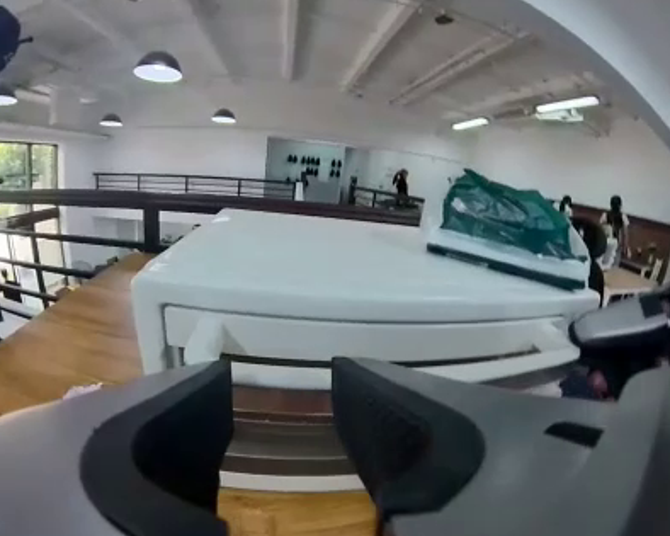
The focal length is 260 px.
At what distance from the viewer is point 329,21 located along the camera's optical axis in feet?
10.04

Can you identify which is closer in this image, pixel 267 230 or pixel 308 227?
pixel 267 230

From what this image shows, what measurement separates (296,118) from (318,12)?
308.1 centimetres

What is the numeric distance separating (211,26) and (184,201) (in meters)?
4.44

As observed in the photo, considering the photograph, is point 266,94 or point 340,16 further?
point 266,94

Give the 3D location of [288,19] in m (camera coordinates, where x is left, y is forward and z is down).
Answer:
(0.543, 2.851, -3.839)

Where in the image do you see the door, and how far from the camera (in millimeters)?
(340, 334), 157 millimeters

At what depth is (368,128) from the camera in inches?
247.27

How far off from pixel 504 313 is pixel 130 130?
818.6cm

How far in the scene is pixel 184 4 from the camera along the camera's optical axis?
2028 mm

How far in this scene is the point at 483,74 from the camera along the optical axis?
3793mm

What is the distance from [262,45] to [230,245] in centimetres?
555.5

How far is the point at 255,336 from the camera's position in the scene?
146 mm

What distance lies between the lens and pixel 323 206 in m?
1.00

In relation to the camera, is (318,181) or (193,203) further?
(318,181)

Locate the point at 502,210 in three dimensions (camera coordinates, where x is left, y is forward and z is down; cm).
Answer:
(-18.4, 25.9, -5.7)

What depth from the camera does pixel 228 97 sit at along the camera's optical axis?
16.821 feet

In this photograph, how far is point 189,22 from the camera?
2490 millimetres
